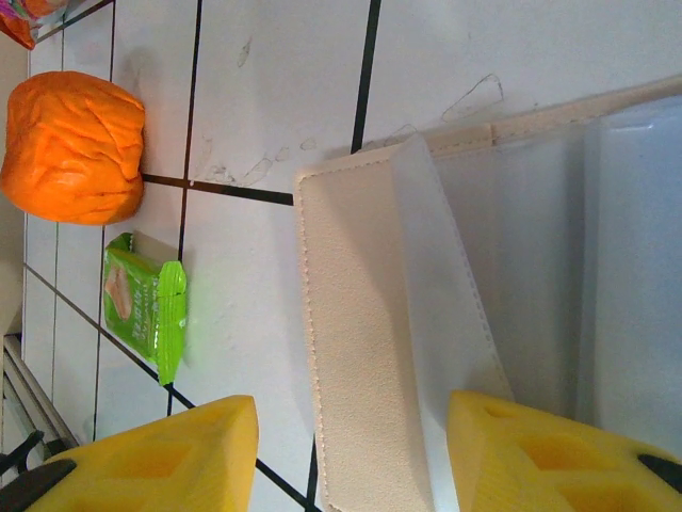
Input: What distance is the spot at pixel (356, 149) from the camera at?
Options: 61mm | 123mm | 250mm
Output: 123mm
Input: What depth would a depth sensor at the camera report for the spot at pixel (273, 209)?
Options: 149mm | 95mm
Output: 149mm
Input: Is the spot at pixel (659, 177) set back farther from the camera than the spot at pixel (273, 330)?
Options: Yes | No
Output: No
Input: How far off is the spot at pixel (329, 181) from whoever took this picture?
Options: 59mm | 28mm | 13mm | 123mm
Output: 123mm
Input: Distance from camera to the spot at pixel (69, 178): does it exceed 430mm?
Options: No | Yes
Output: No
